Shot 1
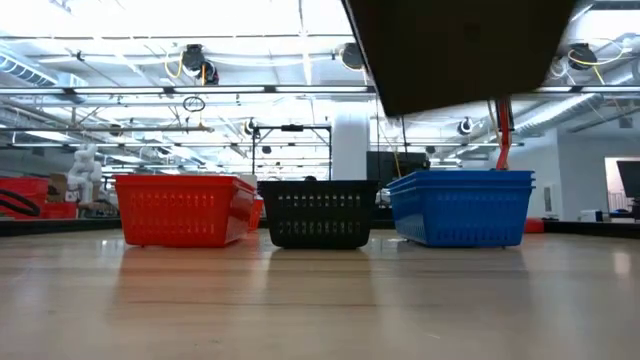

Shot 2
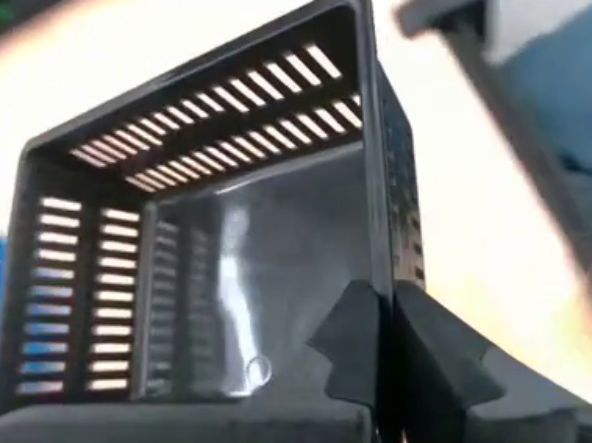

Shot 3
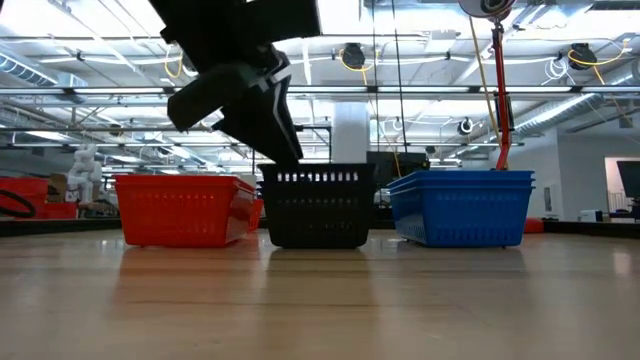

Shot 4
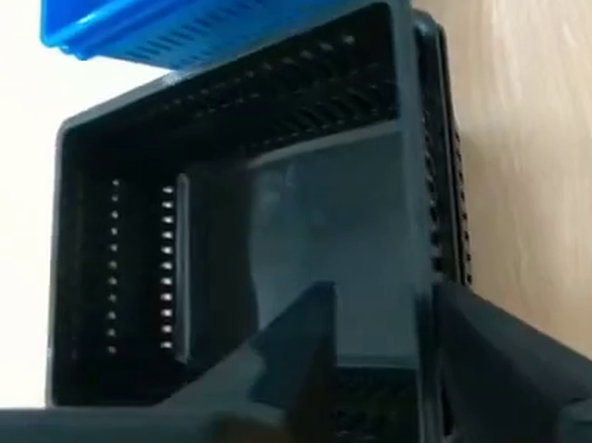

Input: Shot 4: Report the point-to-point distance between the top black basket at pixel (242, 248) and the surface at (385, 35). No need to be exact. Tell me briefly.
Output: 11 centimeters or so.
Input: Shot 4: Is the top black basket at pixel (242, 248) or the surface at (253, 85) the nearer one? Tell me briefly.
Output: Going with the surface at (253, 85).
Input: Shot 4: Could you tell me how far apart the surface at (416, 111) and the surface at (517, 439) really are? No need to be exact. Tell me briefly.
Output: About 8 centimeters, straight-line.
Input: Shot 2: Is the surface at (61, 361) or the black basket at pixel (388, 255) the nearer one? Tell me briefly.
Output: Looks like the black basket at pixel (388, 255).
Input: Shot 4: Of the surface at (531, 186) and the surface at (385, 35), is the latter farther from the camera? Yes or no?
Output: no
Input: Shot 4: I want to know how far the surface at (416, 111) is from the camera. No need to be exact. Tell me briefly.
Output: About 12 centimeters from the camera.
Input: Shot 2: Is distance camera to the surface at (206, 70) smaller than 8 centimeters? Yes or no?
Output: no
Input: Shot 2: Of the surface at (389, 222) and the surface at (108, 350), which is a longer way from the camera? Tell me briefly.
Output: The surface at (108, 350).
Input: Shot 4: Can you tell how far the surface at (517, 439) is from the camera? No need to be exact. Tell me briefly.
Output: 7 centimeters from the camera.
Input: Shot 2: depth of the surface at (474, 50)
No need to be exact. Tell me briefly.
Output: The camera is 30 centimeters from the surface at (474, 50).
